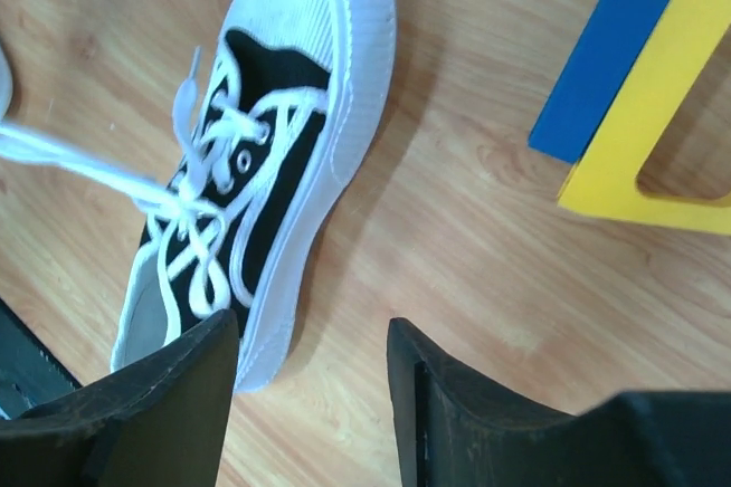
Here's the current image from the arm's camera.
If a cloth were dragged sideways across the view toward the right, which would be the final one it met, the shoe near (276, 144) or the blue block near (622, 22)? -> The blue block
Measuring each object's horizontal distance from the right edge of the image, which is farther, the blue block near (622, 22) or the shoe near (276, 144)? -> The shoe
